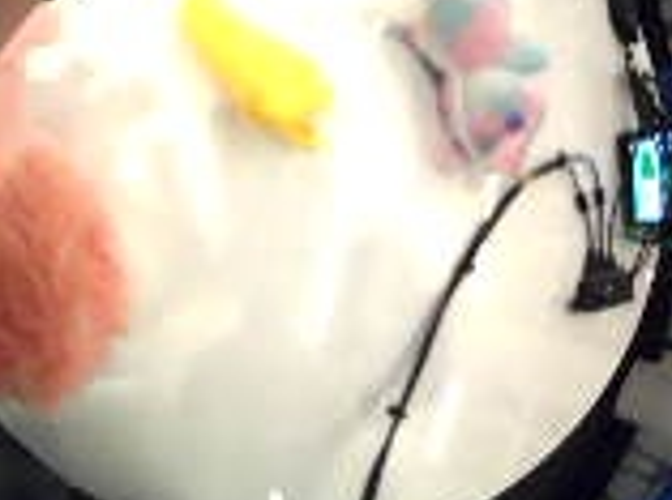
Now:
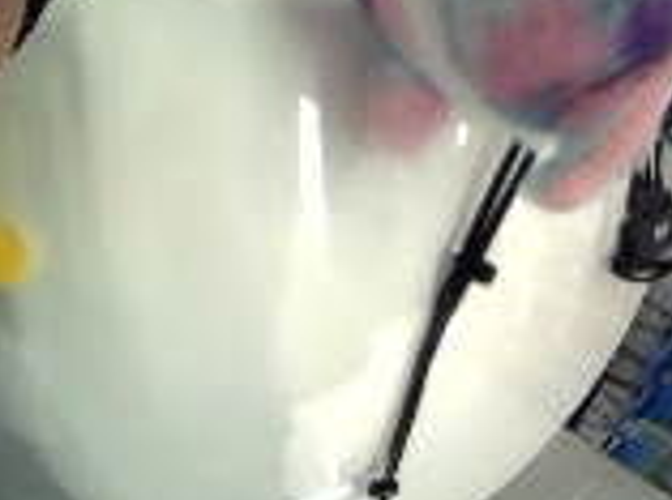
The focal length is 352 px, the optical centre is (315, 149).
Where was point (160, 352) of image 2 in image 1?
[346, 223]
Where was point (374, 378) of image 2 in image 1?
[422, 287]
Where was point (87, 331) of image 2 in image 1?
[322, 202]
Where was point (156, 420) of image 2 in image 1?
[325, 264]
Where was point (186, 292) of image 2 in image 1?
[366, 199]
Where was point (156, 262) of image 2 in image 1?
[360, 182]
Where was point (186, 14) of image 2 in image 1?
[389, 103]
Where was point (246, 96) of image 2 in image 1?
[402, 136]
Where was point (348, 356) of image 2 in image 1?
[414, 264]
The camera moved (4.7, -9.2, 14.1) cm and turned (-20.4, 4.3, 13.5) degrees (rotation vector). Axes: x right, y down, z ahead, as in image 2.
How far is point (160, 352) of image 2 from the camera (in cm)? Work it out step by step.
In image 1: (346, 223)
Lens distortion: too large to triangulate
Depth by eye ≈ 8.0 cm
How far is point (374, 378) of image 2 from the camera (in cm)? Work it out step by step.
In image 1: (422, 287)
Lens distortion: too large to triangulate
Depth by eye ≈ 11.1 cm
